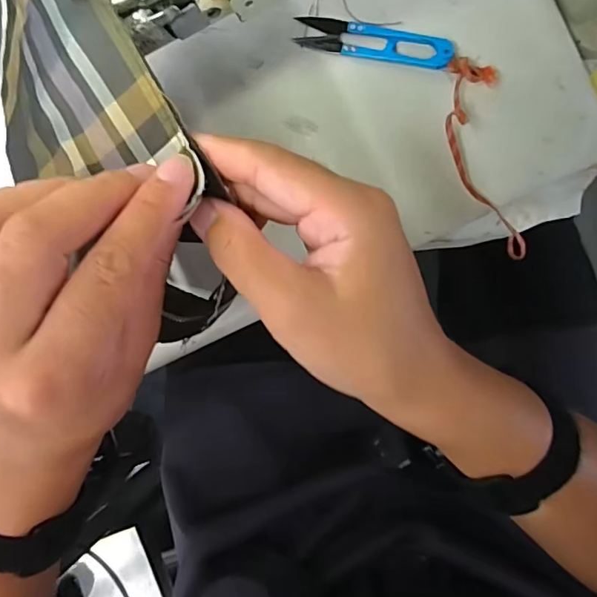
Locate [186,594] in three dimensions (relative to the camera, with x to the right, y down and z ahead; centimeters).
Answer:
(-9.5, 25.4, 44.7)

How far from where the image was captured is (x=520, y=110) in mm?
284

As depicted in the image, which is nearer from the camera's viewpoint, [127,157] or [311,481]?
[127,157]

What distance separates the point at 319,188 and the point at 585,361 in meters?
0.38

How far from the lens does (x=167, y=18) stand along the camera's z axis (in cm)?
19.5

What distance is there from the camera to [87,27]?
184mm

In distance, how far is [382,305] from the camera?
191mm

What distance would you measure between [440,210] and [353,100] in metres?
0.09

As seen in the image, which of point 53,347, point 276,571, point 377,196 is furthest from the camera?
point 276,571

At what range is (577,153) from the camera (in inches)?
11.13

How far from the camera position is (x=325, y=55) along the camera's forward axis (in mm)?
304

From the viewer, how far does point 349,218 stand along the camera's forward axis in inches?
7.11

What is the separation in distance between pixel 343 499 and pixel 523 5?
38.8 centimetres

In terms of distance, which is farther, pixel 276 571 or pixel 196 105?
pixel 276 571

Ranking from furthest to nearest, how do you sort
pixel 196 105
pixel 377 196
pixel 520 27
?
pixel 196 105 → pixel 520 27 → pixel 377 196

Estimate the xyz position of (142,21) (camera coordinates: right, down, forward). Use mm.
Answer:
(-64, -114, 195)

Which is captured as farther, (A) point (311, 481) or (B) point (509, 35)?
(A) point (311, 481)

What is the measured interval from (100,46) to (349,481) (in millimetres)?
365

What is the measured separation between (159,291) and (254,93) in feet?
0.58

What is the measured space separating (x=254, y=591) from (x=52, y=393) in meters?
0.34

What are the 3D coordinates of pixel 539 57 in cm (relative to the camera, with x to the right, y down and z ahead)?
(14.9, -14.8, 28.0)

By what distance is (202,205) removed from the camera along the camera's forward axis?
202 millimetres

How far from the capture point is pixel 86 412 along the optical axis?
186mm
